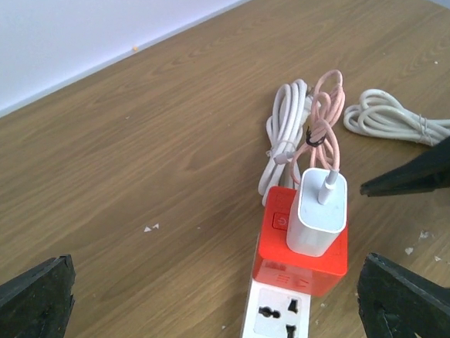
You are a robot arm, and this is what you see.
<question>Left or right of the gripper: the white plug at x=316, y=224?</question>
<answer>The white plug at x=316, y=224? right.</answer>
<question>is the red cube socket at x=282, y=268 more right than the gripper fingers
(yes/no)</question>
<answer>yes</answer>
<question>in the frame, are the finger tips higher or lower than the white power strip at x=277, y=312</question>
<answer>In the frame, the finger tips appear higher than the white power strip at x=277, y=312.</answer>
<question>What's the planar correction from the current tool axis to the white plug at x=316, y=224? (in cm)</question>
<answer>To line the gripper up with the white plug at x=316, y=224 in its own frame, it should move 5.8 cm to the right and 3.1 cm down.</answer>
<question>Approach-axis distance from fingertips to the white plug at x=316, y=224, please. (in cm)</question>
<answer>Around 6.8 cm forward.</answer>
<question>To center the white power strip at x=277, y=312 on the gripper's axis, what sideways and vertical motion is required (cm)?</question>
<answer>Shift 5.1 cm to the right and 13.6 cm down.</answer>
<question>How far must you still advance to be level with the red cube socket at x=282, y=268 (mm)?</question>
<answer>The red cube socket at x=282, y=268 is 87 mm ahead.</answer>
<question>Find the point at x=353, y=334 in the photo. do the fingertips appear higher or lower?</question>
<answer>In the photo, the fingertips appear higher than the point at x=353, y=334.</answer>
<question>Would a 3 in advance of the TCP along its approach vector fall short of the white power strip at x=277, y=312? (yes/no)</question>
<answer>yes</answer>
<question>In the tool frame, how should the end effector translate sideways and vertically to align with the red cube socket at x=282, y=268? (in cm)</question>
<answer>To center the red cube socket at x=282, y=268 on the tool axis, the gripper moves 4.8 cm to the right and 8.1 cm down.</answer>
